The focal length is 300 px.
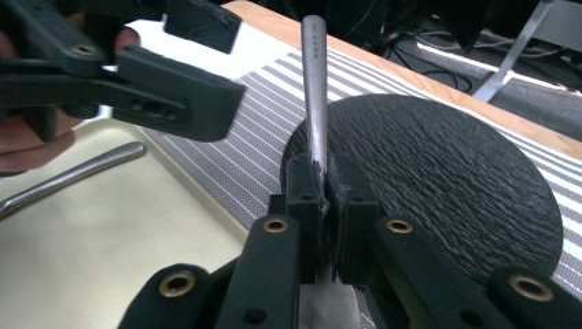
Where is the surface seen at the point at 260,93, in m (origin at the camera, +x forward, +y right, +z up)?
(0.340, -0.035, 0.080)

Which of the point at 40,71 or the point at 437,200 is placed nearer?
the point at 40,71

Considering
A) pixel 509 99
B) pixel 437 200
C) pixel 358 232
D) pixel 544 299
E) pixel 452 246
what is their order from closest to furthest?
pixel 544 299 → pixel 358 232 → pixel 452 246 → pixel 437 200 → pixel 509 99

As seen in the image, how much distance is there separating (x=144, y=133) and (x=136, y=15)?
15.2cm

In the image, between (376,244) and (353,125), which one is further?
(353,125)

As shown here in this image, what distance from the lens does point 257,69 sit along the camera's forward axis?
0.373 m

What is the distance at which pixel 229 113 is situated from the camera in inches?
3.89

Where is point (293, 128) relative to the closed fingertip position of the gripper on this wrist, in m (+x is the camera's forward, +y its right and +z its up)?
(0.190, -0.006, 0.043)

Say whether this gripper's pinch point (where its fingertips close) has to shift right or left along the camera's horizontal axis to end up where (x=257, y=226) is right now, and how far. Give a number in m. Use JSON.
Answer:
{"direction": "left", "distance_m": 0.017}

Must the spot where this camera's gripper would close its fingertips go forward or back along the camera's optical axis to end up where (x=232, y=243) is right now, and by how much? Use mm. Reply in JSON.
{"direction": "forward", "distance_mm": 103}

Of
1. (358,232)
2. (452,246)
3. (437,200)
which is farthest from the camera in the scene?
(437,200)

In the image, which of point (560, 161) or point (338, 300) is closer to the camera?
point (338, 300)

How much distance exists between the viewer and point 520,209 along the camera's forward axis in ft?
0.730

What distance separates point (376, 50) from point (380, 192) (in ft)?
5.040

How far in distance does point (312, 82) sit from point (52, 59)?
8.1cm

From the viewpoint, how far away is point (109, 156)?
26.3 centimetres

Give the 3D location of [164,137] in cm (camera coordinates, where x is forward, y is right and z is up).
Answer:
(29.1, -12.4, 2.6)

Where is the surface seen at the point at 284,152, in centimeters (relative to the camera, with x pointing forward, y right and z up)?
(24.8, -0.5, 0.9)

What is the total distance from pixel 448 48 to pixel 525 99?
0.511m

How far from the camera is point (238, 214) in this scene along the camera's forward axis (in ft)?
0.770

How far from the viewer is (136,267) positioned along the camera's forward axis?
0.667 ft

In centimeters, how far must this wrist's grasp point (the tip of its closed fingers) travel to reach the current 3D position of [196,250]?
13.7

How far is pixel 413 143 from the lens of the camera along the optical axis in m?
0.274

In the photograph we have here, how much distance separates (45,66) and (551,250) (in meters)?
0.277

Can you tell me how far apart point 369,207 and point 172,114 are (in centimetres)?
6.7

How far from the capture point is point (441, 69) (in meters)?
1.560

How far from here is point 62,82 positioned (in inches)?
3.15
